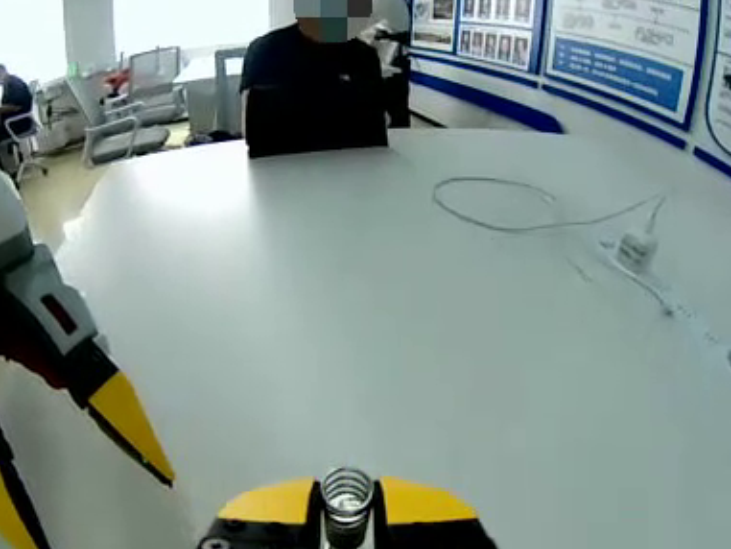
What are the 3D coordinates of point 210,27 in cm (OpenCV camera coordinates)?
(-158.2, -260.0, 343.9)

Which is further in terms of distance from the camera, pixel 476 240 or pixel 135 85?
pixel 135 85

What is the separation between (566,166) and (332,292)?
56.6 centimetres

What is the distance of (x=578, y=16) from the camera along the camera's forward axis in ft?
6.274

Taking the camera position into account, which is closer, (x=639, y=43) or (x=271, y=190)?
(x=271, y=190)

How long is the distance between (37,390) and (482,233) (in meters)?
0.418

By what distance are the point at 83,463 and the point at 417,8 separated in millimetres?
4620

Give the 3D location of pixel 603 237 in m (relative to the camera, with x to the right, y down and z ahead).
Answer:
(0.287, -0.047, 0.427)

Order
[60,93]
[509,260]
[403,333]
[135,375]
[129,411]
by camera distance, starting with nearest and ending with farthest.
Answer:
1. [129,411]
2. [135,375]
3. [403,333]
4. [509,260]
5. [60,93]

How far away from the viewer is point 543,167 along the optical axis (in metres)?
0.629

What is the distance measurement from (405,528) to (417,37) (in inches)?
180.63

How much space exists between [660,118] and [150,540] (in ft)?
8.049

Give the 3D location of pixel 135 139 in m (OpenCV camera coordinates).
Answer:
(-1.359, -0.824, 2.040)

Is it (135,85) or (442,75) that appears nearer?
(135,85)

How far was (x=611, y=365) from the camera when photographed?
0.253 m

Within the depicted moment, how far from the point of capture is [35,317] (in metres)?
0.128

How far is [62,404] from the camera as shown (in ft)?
0.644

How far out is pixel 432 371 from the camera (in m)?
0.246

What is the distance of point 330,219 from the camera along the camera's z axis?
1.358 feet

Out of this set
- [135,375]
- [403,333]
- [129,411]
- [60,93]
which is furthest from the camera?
[60,93]

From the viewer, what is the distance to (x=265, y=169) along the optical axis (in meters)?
0.540

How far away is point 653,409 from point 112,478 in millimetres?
338

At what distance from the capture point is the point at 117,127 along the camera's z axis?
1962 mm
